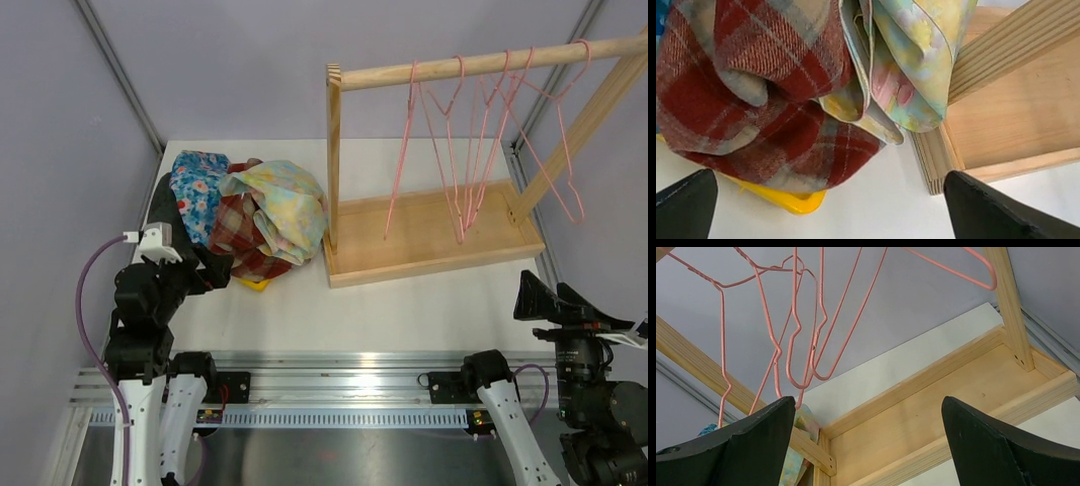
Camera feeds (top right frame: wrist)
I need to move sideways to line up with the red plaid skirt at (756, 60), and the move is 1.8 in left.
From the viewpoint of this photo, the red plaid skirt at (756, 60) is 8.8 in away.
